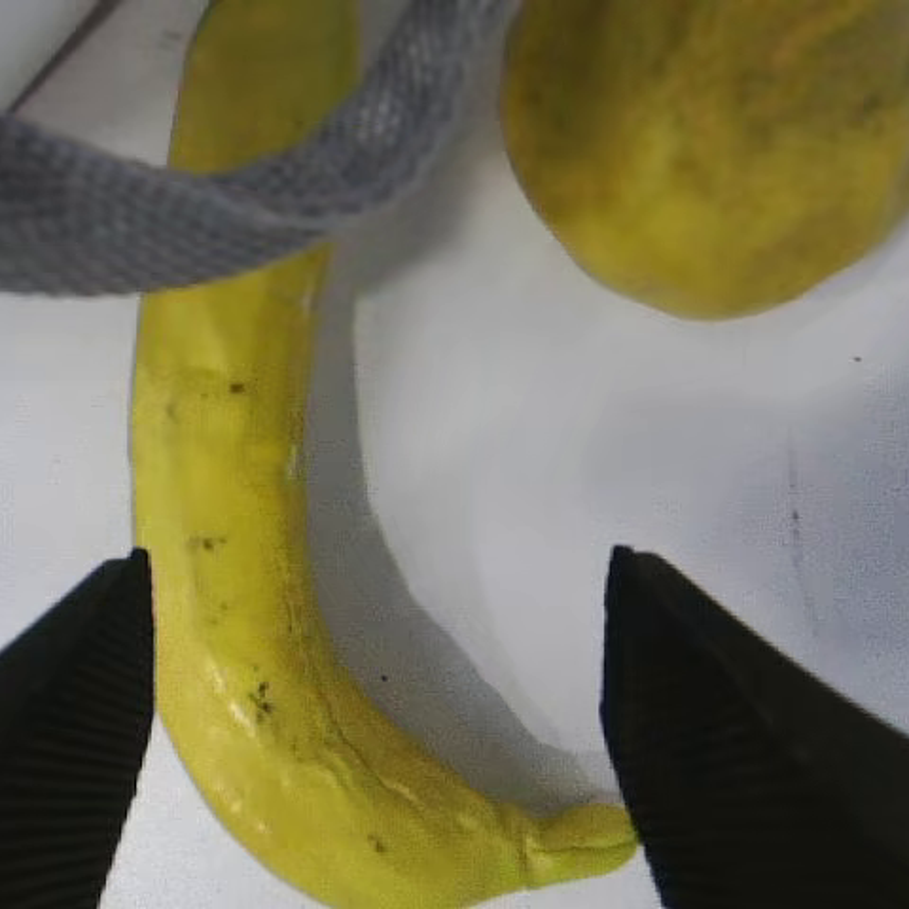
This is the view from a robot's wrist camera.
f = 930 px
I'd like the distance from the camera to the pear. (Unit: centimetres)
14.5 cm, roughly.

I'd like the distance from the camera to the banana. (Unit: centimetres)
18.2 cm, roughly.

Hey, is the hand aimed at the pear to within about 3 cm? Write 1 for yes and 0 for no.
0

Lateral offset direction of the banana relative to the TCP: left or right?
Pretty sure it's left.

